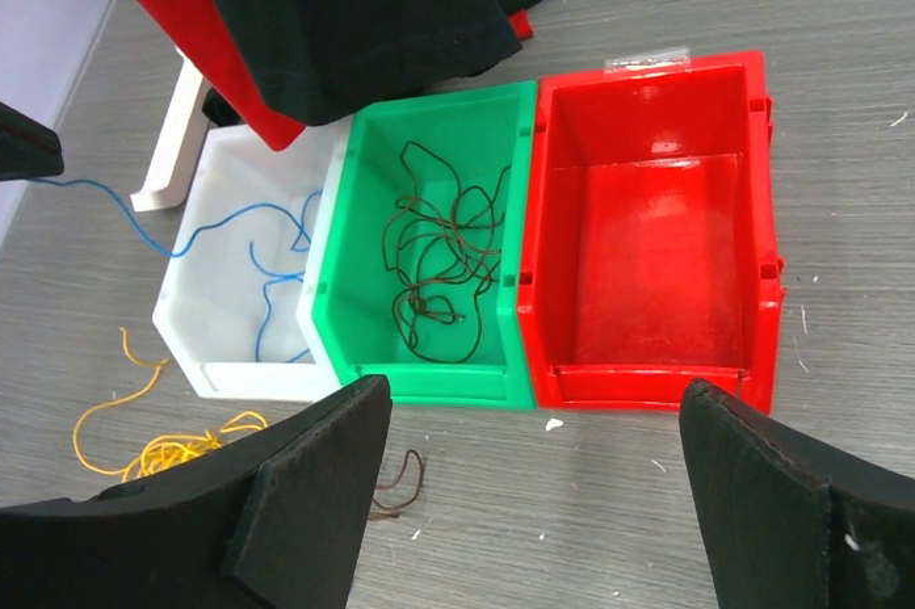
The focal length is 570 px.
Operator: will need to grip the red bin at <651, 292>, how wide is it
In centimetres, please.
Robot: It's about 11.8 cm across.
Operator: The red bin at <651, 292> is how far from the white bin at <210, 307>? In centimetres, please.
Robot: Best guess: 29.2 cm.
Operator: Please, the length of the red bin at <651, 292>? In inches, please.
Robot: 7.0 in or so.
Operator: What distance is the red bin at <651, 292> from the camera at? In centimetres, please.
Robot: 34.1 cm.
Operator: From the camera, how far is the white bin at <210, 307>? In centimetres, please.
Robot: It's about 38.1 cm away.
